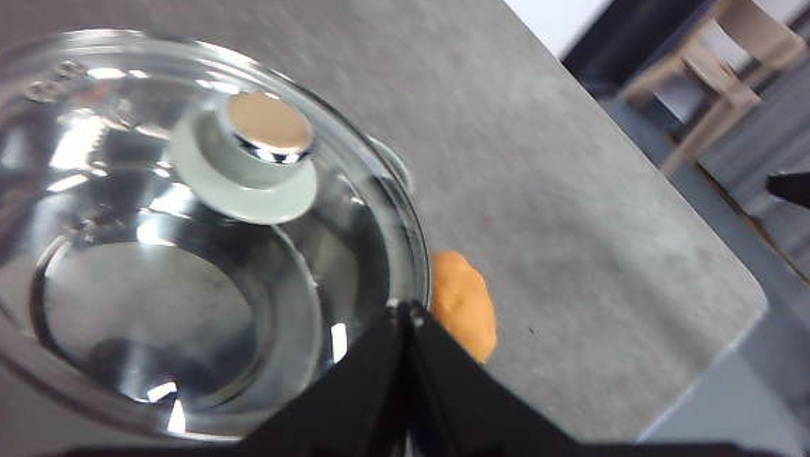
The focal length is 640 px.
Q: If the image is turned a quarter turn counterclockwise, does the potato at (463, 303) end up higher or lower than the lid at (171, 206)?
A: Higher
Q: Which is safer from a crop that removes the top part of the photo, the lid at (171, 206) or the potato at (463, 303)?
A: The potato
Q: From the camera's view, which side of the potato at (463, 303) faces away from the lid at (171, 206), right or left, so a sideways reach there won't hit the lid at (171, 206)?
A: Right
Q: If fog creeps into the image from the top edge, which of the potato at (463, 303) or the lid at (171, 206) is swallowed first?
A: The lid
